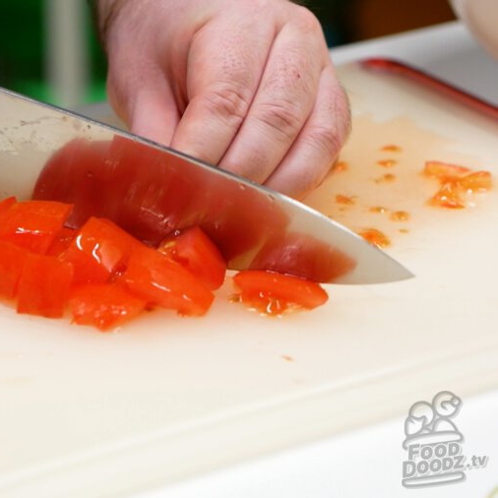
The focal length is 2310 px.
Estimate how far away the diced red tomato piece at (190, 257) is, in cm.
81.4
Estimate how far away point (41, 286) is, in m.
0.799
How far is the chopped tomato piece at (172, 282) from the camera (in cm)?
79.8
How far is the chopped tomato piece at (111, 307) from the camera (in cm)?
79.4
